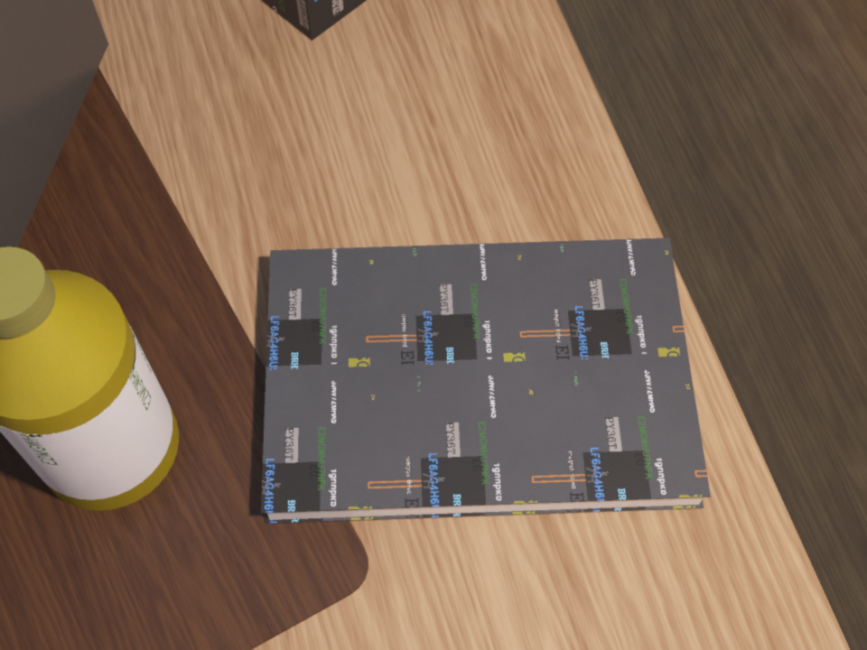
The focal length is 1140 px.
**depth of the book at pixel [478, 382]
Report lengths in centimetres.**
53.2 centimeters.

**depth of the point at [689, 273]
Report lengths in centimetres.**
89.3 centimeters.

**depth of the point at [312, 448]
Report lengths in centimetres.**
51.7 centimeters.

